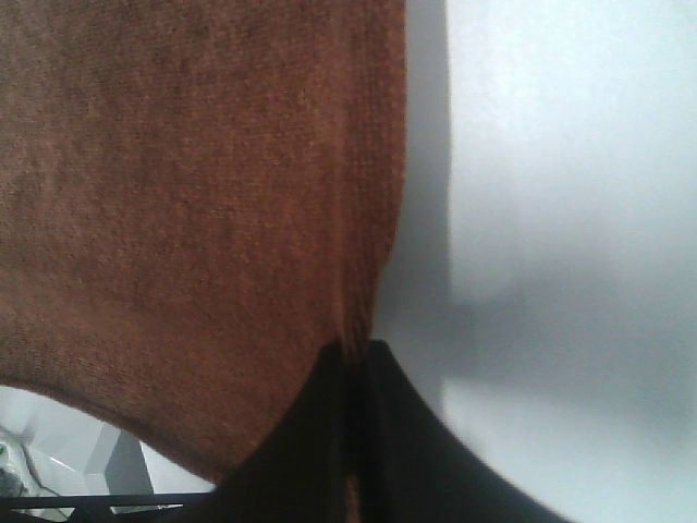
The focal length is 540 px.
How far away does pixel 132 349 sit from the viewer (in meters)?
0.170

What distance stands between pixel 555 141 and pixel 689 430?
0.061 m

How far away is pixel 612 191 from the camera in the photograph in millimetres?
94

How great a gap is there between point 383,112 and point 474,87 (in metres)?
0.018

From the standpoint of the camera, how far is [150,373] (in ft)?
0.551

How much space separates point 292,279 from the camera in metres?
0.133

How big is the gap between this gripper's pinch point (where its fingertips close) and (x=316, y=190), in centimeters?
4.4

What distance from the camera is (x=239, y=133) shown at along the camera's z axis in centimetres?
12.9

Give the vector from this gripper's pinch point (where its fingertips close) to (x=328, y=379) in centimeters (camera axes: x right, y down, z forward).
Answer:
(-0.4, -0.7, -2.2)

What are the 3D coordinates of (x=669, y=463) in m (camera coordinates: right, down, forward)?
(0.063, 0.044, 0.108)

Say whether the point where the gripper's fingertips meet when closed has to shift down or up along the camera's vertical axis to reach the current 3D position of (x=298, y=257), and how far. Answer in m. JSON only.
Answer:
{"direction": "up", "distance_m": 0.028}

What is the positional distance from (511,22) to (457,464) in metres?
0.070

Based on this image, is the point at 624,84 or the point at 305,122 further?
the point at 305,122

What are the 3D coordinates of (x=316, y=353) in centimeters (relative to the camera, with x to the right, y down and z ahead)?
(-0.8, 2.7, 13.5)

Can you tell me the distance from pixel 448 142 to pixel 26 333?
0.169 meters

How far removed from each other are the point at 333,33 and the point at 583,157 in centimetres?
5.4

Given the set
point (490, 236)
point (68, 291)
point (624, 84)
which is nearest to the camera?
point (624, 84)

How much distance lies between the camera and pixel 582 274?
102 millimetres

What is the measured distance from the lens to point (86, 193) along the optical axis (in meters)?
0.161

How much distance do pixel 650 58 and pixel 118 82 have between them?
0.122 m

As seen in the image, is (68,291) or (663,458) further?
(68,291)

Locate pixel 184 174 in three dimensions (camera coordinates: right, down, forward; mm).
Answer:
(-42, -17, 141)

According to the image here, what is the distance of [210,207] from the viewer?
0.457ft

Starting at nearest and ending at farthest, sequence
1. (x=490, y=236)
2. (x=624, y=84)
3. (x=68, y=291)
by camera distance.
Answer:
(x=624, y=84)
(x=490, y=236)
(x=68, y=291)

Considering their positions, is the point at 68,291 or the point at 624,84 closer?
the point at 624,84

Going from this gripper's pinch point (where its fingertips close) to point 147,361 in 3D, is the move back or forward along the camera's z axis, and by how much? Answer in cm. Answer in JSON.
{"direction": "forward", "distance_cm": 4.7}

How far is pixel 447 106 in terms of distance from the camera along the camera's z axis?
10.2cm
